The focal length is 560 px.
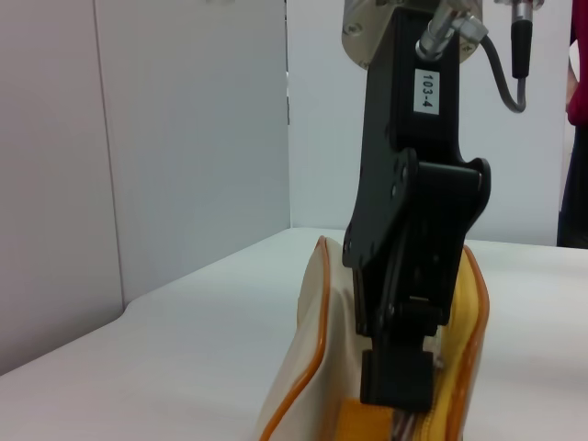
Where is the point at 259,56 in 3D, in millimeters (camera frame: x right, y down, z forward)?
(-41, -244, 821)

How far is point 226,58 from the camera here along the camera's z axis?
73.9cm

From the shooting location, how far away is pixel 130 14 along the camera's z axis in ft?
1.877

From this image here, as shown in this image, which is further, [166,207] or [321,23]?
[321,23]

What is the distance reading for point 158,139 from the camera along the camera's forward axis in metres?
0.621

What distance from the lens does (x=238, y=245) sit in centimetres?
79.1

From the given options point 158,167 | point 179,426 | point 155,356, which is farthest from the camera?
point 158,167

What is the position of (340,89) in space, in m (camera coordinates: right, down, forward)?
(0.083, -0.210, 0.879)

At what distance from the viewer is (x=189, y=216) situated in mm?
681

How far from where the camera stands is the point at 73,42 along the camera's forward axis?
0.508 meters

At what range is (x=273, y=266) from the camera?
0.708 metres

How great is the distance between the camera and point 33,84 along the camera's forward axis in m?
0.471

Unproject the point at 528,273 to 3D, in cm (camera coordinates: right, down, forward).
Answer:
(28.1, 5.9, 65.9)

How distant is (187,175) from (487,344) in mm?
385

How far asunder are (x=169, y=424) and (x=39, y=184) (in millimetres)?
243

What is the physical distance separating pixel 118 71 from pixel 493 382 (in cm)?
44.1

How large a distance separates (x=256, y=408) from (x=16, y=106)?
30.7 cm

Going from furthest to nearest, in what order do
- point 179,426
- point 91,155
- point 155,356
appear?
point 91,155 > point 155,356 > point 179,426

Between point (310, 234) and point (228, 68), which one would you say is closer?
point (228, 68)

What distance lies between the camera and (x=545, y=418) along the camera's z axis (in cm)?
36.0

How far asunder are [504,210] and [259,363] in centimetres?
51.9

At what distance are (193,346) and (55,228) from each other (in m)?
0.162

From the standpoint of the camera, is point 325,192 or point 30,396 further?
point 325,192
